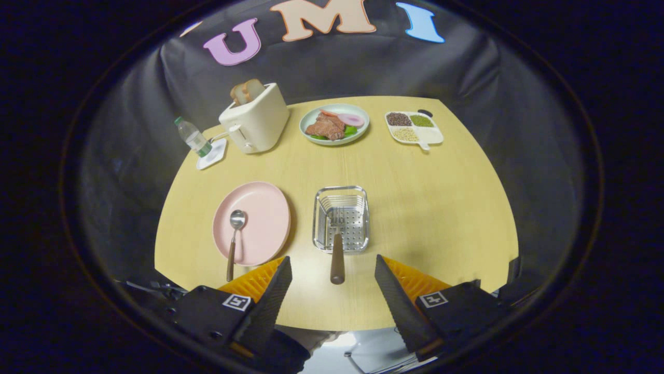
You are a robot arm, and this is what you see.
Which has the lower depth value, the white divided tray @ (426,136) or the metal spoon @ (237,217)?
The metal spoon
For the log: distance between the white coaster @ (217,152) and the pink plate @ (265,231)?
41.3 cm
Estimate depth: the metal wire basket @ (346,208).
31.7 cm
